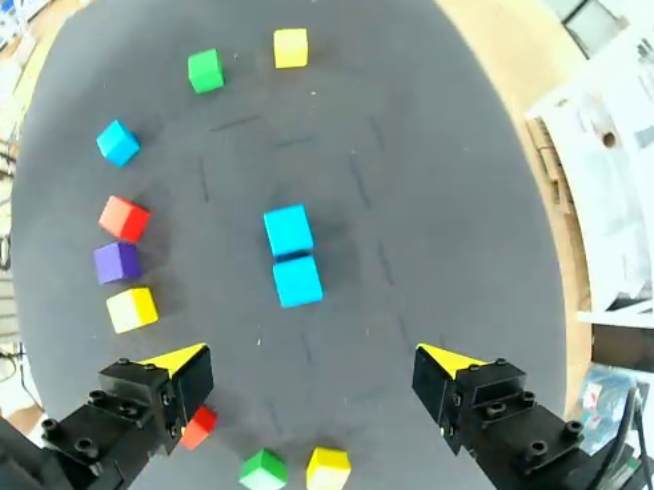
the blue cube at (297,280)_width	3 centimeters
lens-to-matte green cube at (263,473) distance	18 centimeters
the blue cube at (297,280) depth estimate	20 centimeters
